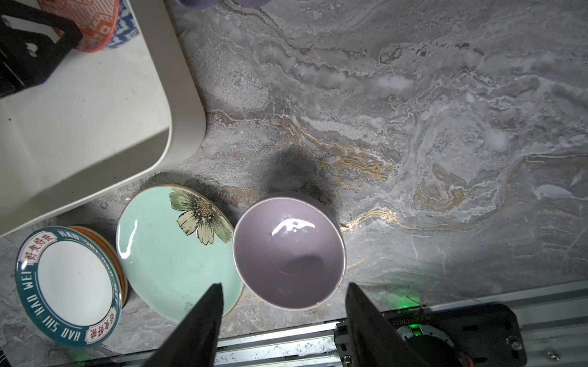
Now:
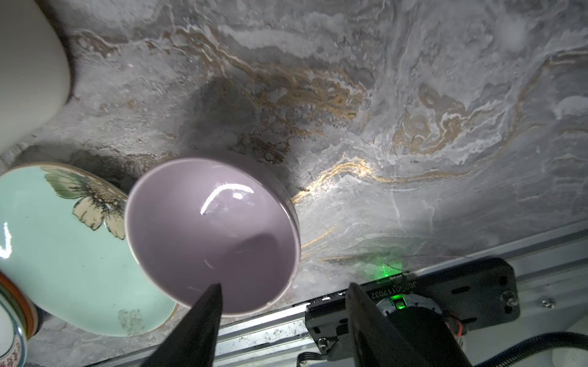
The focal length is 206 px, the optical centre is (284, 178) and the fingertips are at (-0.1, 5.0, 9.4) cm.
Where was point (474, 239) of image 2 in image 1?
[481, 285]
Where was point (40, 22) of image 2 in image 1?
[198, 105]
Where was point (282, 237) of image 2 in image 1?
[329, 259]
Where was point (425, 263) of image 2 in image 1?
[439, 300]
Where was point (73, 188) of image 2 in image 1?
[184, 204]
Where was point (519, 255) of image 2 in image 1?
[522, 305]
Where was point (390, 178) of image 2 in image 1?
[410, 226]
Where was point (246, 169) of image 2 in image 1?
[318, 208]
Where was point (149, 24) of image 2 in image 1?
[259, 111]
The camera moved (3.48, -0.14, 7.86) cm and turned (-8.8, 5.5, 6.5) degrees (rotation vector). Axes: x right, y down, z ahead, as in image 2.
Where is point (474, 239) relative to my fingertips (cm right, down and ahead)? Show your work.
Same point in image 1: (481, 285)
Lens distortion: small
With the camera's turn undone = (481, 285) rotated by (8.8, -5.5, -6.5) degrees = (445, 223)
Disparity in x = 445 - 474 = -29 px
Pixels from centre = 445 - 284 = 161 px
Depth = (focal length * move right - pixels from centre * move ahead) / disparity = (206 * 3.48 - 161 * 7.86) / (-29) = (716.88 - 1265.46) / (-29) = -548.58 / (-29) = 18.9 cm
Right of the camera: about 17.6 cm
Down from the camera: about 5.2 cm
Offset = (right, down, depth) - fingertips = (17.6, 5.2, 18.9) - (-0.1, 5.0, 9.4) = (17.7, 0.2, 9.5) cm
Would closing now pinch that exact spot? no
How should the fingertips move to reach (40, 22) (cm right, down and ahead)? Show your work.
Same point in image 1: (198, 105)
Lens distortion: small
With the camera's turn undone = (198, 105) rotated by (8.8, -5.5, -6.5) degrees = (156, 75)
Disparity in x = 156 - 40 = 116 px
Pixels from centre = 156 - 284 = -128 px
Depth = (focal length * move right - pixels from centre * move ahead) / disparity = (206 * 3.48 - (-128) * 7.86) / 116 = (716.88 - (-1006.08)) / 116 = 1722.96 / 116 = 14.9 cm
Right of the camera: about -17.7 cm
Down from the camera: about -10.6 cm
Offset = (right, down, depth) - fingertips = (-17.7, -10.6, 14.9) - (-0.1, 5.0, 9.4) = (-17.6, -15.6, 5.5) cm
Would closing now pinch that exact spot? no
